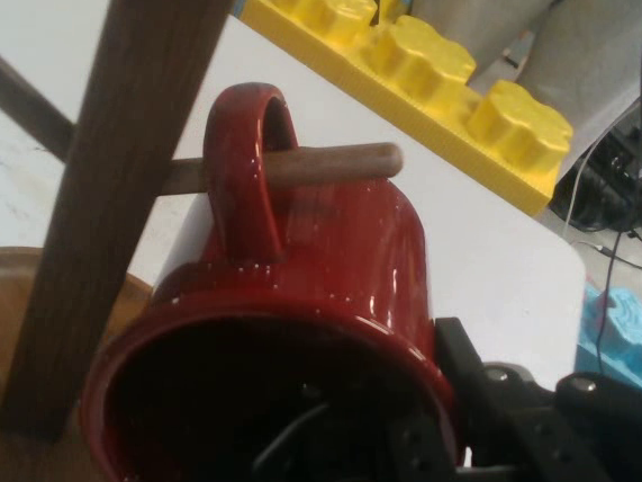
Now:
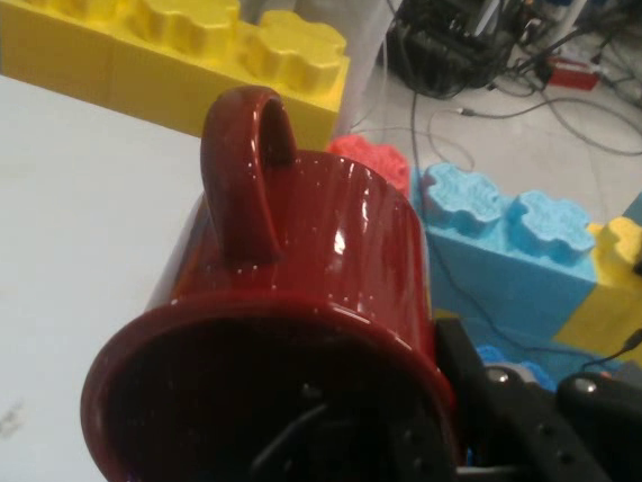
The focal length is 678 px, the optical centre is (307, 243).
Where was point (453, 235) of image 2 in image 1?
[622, 369]
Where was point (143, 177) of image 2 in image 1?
[407, 190]
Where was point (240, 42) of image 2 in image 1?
[463, 102]
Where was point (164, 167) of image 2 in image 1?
[427, 187]
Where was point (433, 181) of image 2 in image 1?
[613, 304]
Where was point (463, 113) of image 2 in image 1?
[602, 251]
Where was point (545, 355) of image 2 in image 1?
out of view
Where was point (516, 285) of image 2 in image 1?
out of view
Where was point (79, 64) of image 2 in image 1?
hidden
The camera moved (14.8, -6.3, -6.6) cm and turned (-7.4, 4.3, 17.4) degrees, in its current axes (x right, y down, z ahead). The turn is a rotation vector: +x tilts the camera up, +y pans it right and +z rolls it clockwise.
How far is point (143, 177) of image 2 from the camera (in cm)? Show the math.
Match in image 1: (407, 190)
Lens distortion: small
Without the rotation = (407, 190) rotated by (7.4, -4.3, -17.4) degrees = (324, 82)
Disparity in x = 324 - 143 = 181 px
Pixels from centre = 324 - 307 = 17 px
Depth = (focal length · move right - pixels from centre · move ahead) / disparity = (678 · 14.8 - 17 · (-6.6)) / 181 = (10034.4 - (-112.2)) / 181 = 10146.6 / 181 = 56.1 cm
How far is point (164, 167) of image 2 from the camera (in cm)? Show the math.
Match in image 1: (427, 187)
Lens distortion: small
Without the rotation = (427, 187) rotated by (7.4, -4.3, -17.4) degrees = (342, 73)
Disparity in x = 342 - 164 = 178 px
Pixels from centre = 342 - 307 = 35 px
Depth = (focal length · move right - pixels from centre · move ahead) / disparity = (678 · 14.8 - 35 · (-6.6)) / 178 = (10034.4 - (-231)) / 178 = 10265.4 / 178 = 57.7 cm
